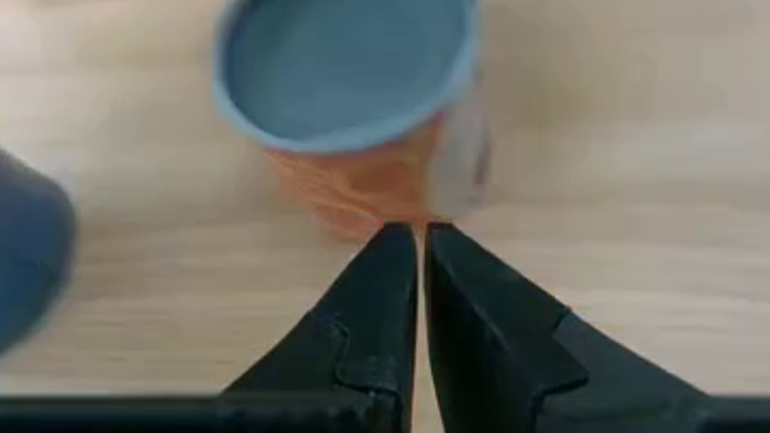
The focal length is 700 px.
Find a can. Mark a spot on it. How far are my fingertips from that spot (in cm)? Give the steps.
Where the fingertips would meet: at (420, 252), depth ≈ 11.0 cm
Can: at (346, 37), depth ≈ 16.2 cm
Forward = object depth - fingertip depth = 16.2 - 11.0 = 5.2 cm
Right of the fingertips ≈ -1.2 cm
Down from the fingertips ≈ -4.1 cm
Straight-line distance = √(forward² + right² + down²) = √(5.2² + (-1.2)² + (-4.1)²) = 6.7 cm
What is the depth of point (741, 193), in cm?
17.7
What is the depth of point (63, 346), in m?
0.199
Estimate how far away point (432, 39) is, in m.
0.156
